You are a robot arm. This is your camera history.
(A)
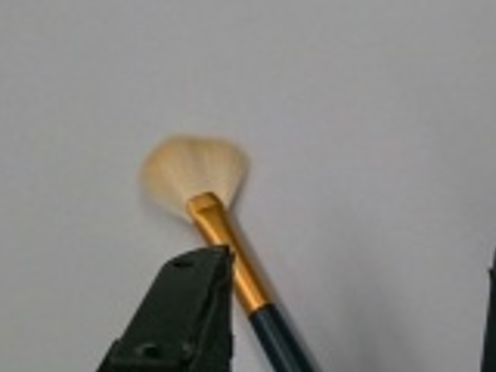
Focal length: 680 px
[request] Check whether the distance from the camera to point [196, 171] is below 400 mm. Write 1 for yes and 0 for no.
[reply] 1
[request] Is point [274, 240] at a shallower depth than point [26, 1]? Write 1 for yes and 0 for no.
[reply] 1
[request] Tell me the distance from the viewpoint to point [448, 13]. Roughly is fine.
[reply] Maybe 192 mm.
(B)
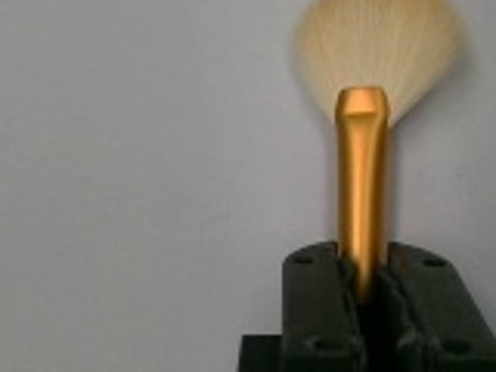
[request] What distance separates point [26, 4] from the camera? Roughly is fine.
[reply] 131 mm or so.
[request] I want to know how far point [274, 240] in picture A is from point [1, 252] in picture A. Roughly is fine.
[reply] I get 74 mm.
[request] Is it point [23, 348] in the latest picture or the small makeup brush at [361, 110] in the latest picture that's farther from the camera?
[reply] I'd go with point [23, 348] in the latest picture.
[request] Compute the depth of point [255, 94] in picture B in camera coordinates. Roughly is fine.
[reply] Close to 120 mm.
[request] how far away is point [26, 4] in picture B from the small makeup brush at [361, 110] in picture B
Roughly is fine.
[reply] 73 mm or so.
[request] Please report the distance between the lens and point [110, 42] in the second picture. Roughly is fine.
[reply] I'd estimate 126 mm.
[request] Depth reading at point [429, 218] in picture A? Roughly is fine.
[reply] Estimated at 163 mm.
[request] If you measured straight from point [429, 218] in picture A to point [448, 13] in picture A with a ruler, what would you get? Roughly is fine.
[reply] Roughly 65 mm in a straight line.
